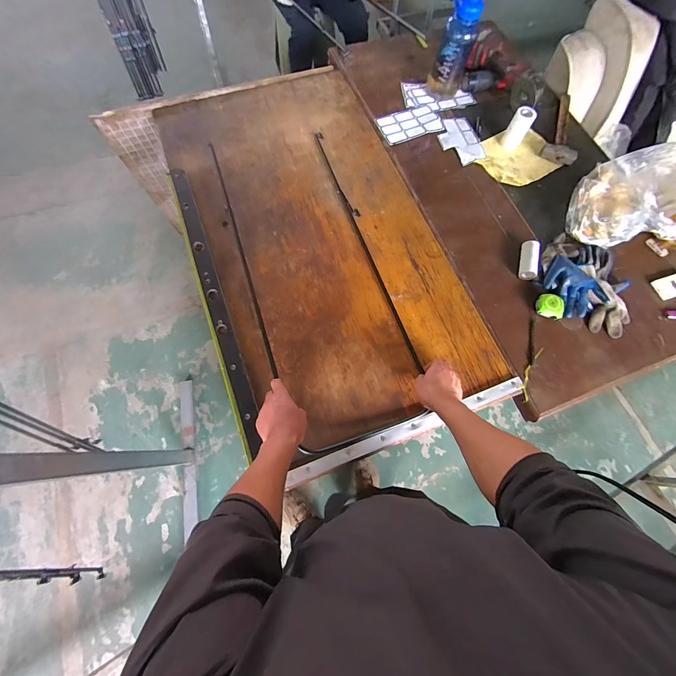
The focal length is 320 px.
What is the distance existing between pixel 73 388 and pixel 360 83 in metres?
1.719

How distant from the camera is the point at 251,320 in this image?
78.0 centimetres

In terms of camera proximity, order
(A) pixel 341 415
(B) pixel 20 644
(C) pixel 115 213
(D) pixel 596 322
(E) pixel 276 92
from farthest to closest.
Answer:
1. (C) pixel 115 213
2. (B) pixel 20 644
3. (E) pixel 276 92
4. (D) pixel 596 322
5. (A) pixel 341 415

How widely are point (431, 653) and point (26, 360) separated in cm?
193.1

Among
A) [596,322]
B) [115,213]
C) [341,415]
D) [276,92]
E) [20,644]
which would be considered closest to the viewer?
[341,415]

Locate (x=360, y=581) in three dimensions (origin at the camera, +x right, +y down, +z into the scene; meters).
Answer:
(0.019, 0.210, 0.273)

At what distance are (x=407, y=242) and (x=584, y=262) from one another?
0.470m

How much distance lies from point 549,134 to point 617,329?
0.772m

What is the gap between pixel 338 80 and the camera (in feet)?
3.521

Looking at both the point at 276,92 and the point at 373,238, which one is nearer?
the point at 373,238

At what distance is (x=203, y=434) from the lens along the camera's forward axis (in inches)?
55.06

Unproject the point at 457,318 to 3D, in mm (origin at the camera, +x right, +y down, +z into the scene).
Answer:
(302, -48, 799)

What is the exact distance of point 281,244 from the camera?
0.853 m

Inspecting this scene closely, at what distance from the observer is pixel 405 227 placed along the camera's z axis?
89.5 centimetres

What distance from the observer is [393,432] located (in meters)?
0.706

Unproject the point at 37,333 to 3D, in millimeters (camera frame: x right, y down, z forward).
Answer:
(-1459, -24, 1539)

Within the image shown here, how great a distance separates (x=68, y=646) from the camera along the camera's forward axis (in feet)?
3.823

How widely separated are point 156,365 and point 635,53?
212.9 cm

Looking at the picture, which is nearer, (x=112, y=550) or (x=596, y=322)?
(x=596, y=322)

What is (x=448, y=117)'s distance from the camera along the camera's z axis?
103.8 cm

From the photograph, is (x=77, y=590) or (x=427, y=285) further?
(x=77, y=590)

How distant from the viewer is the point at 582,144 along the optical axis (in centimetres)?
100.7

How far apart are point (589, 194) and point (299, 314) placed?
2.913ft
